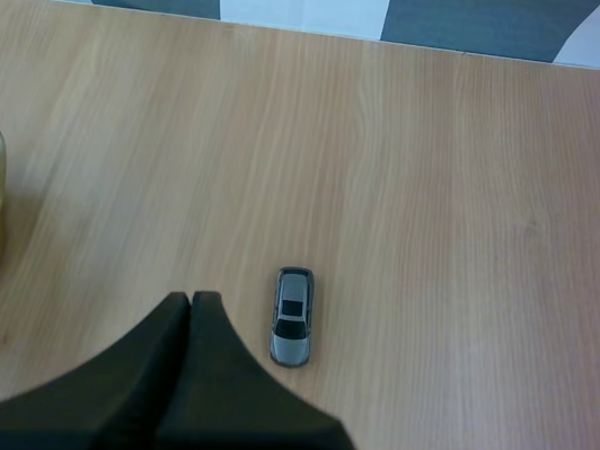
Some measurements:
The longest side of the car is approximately 0.065 m.
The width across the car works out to 0.025 m.
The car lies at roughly 0.290 m from the camera.
